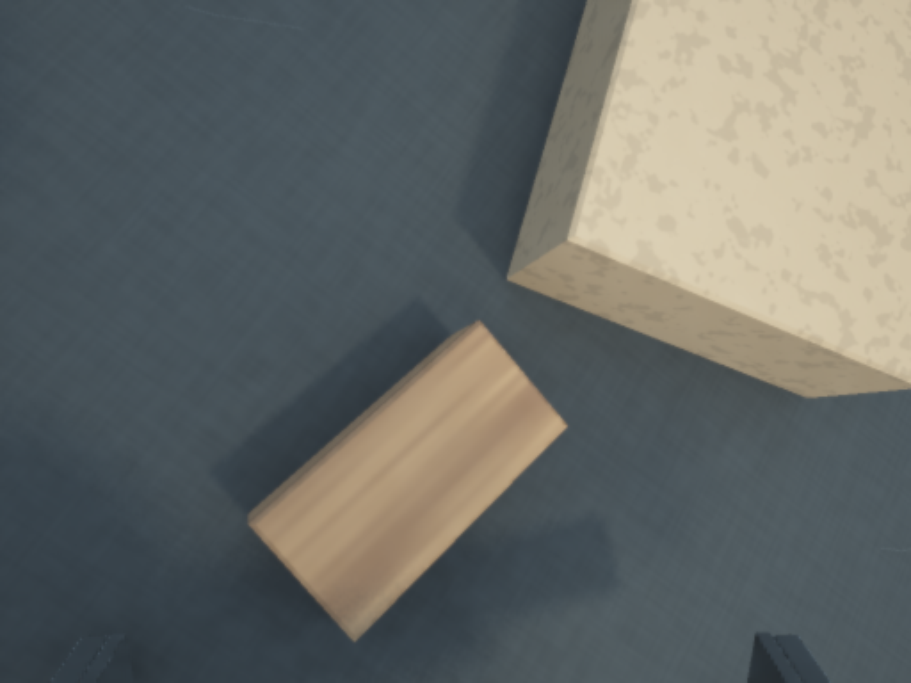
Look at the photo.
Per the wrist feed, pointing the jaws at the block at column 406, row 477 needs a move up.
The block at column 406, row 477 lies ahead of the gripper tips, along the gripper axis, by 0.4 inches.
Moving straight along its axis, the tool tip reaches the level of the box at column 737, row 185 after 1.4 inches.
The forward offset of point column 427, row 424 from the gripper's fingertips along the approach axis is 0.6 inches.
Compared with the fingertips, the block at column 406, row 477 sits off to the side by 0.2 inches left.
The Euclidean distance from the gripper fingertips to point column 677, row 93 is 3.9 inches.
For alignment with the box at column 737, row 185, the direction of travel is right.
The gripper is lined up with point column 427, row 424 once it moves 0.1 inches left and 1.3 inches up.
